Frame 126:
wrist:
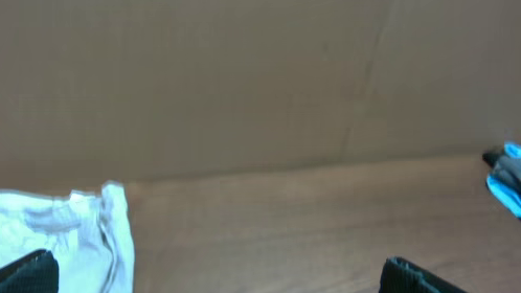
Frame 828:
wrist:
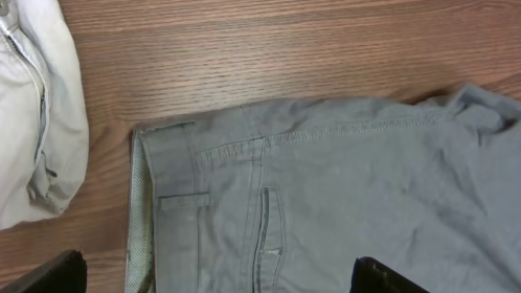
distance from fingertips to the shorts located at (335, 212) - 0.304m.
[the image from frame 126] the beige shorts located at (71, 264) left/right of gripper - Left.
